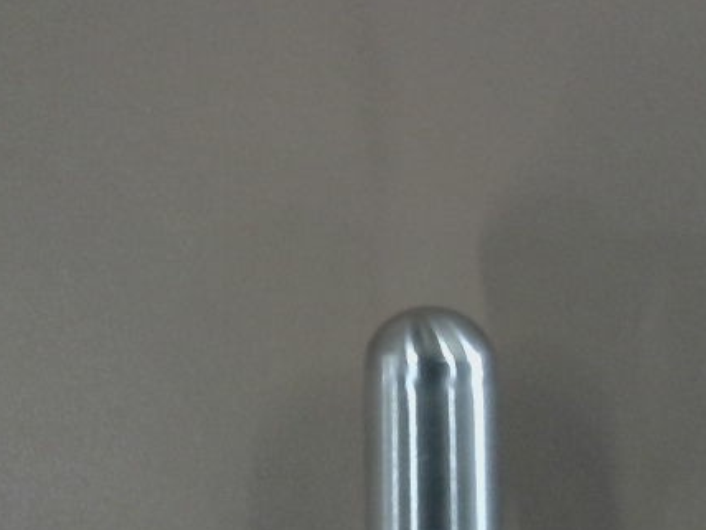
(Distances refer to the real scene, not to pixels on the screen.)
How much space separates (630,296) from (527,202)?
33mm

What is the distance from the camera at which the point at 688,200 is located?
0.563ft

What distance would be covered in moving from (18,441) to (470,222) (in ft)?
0.39

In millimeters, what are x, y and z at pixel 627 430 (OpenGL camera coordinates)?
(65, -39, -180)

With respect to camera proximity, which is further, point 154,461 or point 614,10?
point 154,461

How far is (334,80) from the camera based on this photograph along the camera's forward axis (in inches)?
6.71

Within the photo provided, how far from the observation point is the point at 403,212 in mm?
175

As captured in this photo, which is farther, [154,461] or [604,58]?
[154,461]

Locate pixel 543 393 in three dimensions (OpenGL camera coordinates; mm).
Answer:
(45, -30, -180)

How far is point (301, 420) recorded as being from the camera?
0.604 feet

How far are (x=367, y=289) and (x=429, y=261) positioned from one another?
0.052 feet

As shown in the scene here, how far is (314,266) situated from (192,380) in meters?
0.04

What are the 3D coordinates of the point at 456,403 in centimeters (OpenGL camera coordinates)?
(2.3, -3.0, -16.9)

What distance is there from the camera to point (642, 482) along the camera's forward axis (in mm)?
182

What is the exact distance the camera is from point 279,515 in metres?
0.19

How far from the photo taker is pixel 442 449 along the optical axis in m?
0.16

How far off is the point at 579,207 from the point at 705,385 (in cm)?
5.1

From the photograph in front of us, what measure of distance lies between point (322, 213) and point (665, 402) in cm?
9.1

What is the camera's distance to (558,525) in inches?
7.30

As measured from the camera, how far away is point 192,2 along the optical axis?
0.17 m
